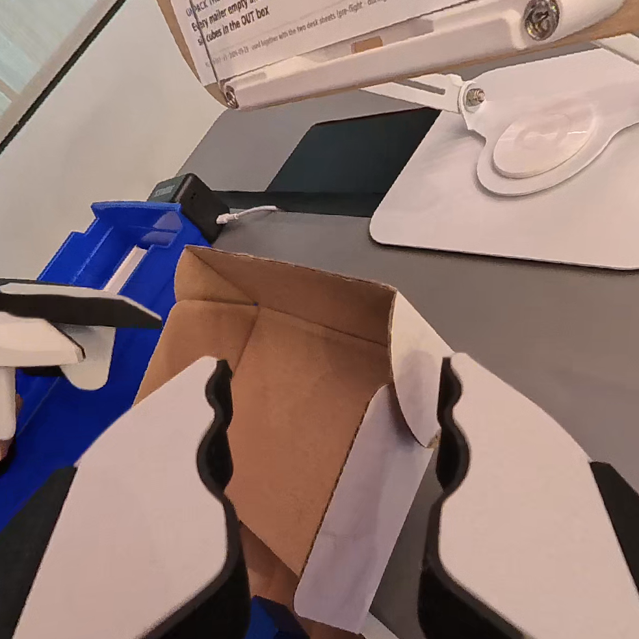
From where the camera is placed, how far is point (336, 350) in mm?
232

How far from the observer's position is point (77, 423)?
0.343 metres

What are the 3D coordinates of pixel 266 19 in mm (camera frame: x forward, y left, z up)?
(278, 24, 139)

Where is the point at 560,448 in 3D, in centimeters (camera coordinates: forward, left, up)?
(9.2, -4.5, -2.5)

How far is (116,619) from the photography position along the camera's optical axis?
0.206ft

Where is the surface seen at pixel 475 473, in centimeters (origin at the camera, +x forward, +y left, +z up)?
(8.6, -2.7, -2.7)

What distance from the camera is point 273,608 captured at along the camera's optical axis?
246 millimetres

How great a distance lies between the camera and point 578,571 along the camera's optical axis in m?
0.067

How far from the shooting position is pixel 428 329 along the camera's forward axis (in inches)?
6.25

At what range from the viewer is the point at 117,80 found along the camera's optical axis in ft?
9.306

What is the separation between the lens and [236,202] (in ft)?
1.980

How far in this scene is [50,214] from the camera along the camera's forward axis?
2711 mm
